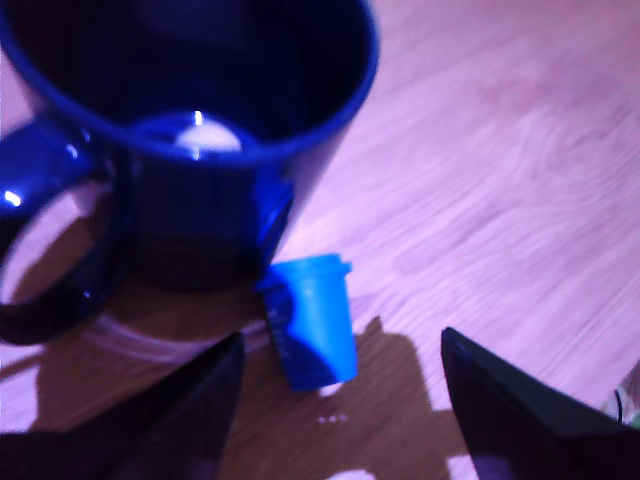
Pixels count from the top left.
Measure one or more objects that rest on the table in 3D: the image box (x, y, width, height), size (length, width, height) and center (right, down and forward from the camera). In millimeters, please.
blue plastic cup: [258, 254, 99, 137], [40, 29, 34], [-5, 31, 157] mm

